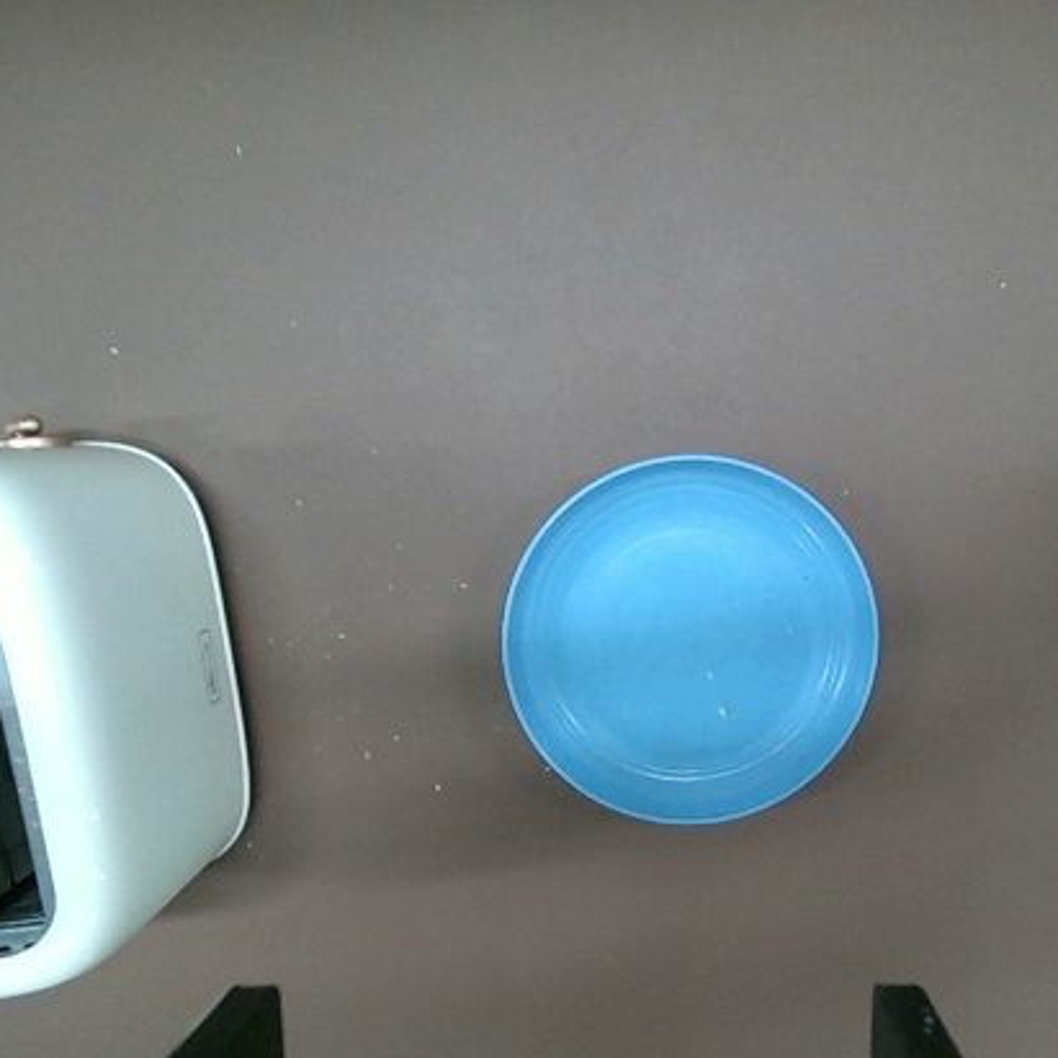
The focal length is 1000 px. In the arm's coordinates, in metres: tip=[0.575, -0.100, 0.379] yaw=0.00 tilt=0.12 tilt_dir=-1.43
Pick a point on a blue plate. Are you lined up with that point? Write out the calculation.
Blue plate: pixel (691, 616)
Spot straight below the gripper: (612, 598)
Offset right in the image: about 0.042 m
Offset up in the image: about -0.011 m
Image right, in the arm's axes = (cos(yaw), sin(yaw)) = (cos(0.00), sin(0.00)) = (1.000, 0.000)
Image up, in the arm's axes = (-sin(yaw), cos(yaw)) = (0.000, 1.000)
Move = offset right * image right + offset up * image up = 0.042 * (1.000, 0.000) + (-0.011) * (0.000, 1.000) = (0.042, -0.011) m
Goal = tip + move = (0.575, -0.100) + (0.042, -0.011) = (0.617, -0.111) m
Distance to move = sqrt(0.042^2 + (-0.011)^2) = 0.043 m
Lined up (within 0.02 m)? 0.043 >= 0.02, so no
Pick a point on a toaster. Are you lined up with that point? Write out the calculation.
Toaster: pixel (27, 577)
Spot straight below the gripper: (612, 598)
Offset right in the image: about -0.219 m
Offset up in the image: about 0.041 m
Image right, in the arm's axes = (cos(yaw), sin(yaw)) = (cos(0.00), sin(0.00)) = (1.000, 0.000)
Image up, in the arm's axes = (-sin(yaw), cos(yaw)) = (0.000, 1.000)
Move = offset right * image right + offset up * image up = -0.219 * (1.000, 0.000) + 0.041 * (0.000, 1.000) = (-0.219, 0.041) m
Goal = tip + move = (0.575, -0.100) + (-0.219, 0.041) = (0.356, -0.059) m
Distance to move = sqrt((-0.219)^2 + 0.041^2) = 0.223 m
Lined up (within 0.02 m)? 0.223 >= 0.02, so no
